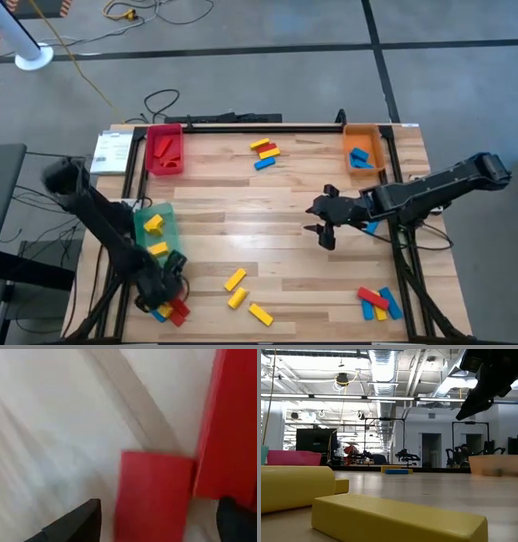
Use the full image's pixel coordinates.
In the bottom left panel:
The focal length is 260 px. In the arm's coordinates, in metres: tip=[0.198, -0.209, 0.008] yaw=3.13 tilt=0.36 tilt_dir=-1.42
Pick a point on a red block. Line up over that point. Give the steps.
Red block: pixel (148, 519)
Going straight down, the gripper lands at: (160, 511)
Offset right in the picture ≈ -0.005 m
Offset up in the picture ≈ -0.001 m
Picture right, in the arm's axes = (cos(yaw), sin(yaw)) = (cos(3.13), sin(3.13)) = (-1.000, 0.012)
Picture up, in the arm's axes = (-sin(yaw), cos(yaw)) = (-0.012, -1.000)
Move = offset right × picture right + offset up × picture up = -0.005 × (-1.000, 0.012) + (-0.001) × (-0.012, -1.000) = (0.005, 0.001) m
Goal = tip + move = (0.198, -0.209) + (0.005, 0.001) = (0.203, -0.208) m
Distance to move = √(0.005² + 0.001²) = 0.005 m
Lined up to begin with (within 0.02 m)? 0.005 < 0.02, so yes
